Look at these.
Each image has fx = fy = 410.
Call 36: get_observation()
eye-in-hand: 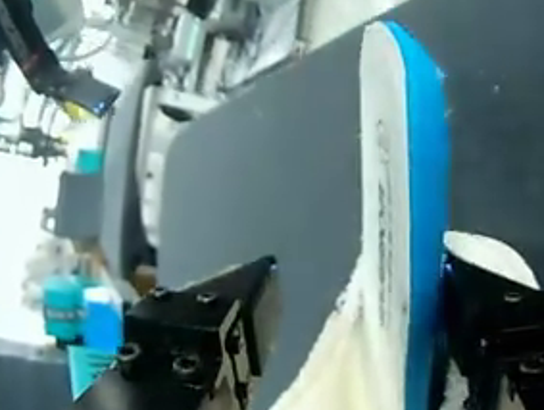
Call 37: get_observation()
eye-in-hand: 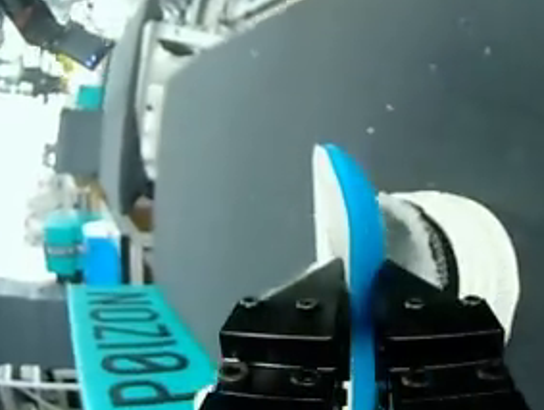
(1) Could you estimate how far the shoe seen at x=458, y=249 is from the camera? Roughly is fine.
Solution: about 132 mm
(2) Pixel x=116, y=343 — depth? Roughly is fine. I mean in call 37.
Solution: about 456 mm
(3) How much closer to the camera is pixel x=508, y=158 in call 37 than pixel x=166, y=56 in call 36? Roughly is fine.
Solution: 3046 mm
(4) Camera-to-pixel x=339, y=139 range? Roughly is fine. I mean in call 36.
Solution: about 260 mm
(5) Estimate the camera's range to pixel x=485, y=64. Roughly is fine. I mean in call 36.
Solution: about 162 mm
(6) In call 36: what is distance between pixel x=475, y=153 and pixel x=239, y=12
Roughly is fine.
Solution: about 2254 mm
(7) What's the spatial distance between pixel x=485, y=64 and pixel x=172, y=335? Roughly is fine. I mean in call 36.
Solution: about 171 mm
